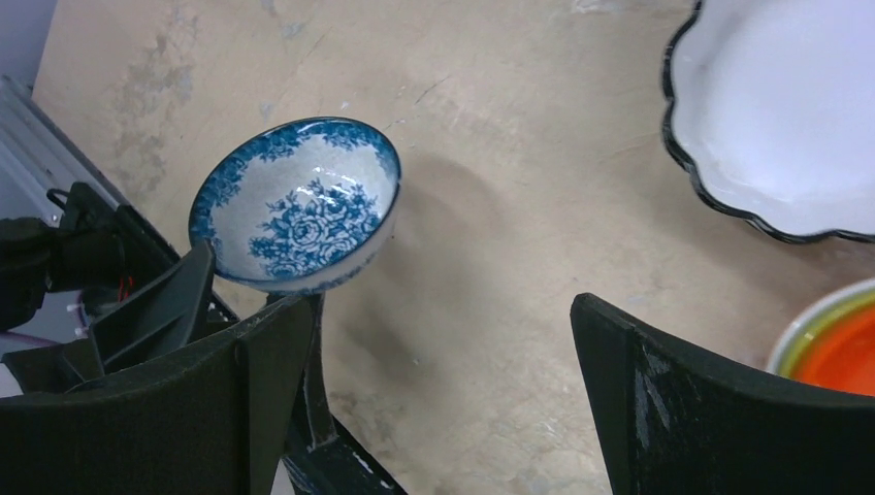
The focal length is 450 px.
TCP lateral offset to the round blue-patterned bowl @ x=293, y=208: Left 8.8 centimetres.
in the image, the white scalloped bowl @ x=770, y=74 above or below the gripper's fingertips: Above.
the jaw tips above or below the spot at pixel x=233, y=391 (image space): Above.
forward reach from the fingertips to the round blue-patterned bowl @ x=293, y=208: 10.4 centimetres.
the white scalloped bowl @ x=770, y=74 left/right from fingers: Right 16.3 centimetres.
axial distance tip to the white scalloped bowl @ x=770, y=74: 12.7 centimetres.
